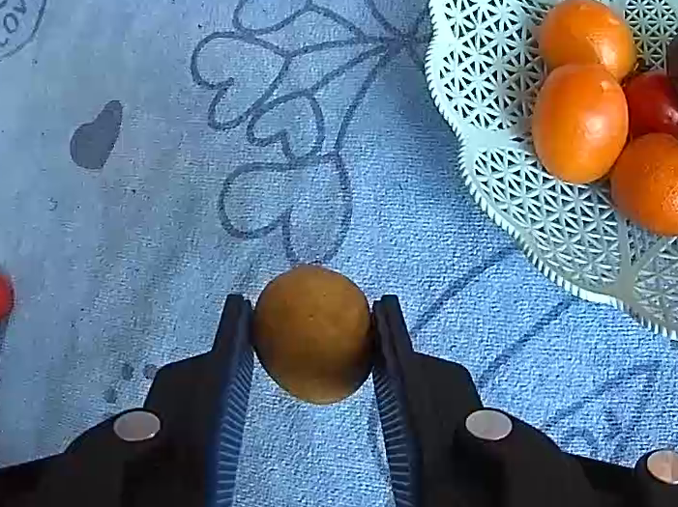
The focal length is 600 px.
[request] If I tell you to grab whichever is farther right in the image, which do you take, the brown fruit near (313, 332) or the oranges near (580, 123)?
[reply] the oranges
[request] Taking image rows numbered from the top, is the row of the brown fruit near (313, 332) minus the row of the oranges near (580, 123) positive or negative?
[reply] positive
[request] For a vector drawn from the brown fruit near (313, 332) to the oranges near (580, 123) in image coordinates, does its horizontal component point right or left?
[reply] right
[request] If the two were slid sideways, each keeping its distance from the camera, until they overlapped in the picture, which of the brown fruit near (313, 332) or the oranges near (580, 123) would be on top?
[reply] the brown fruit
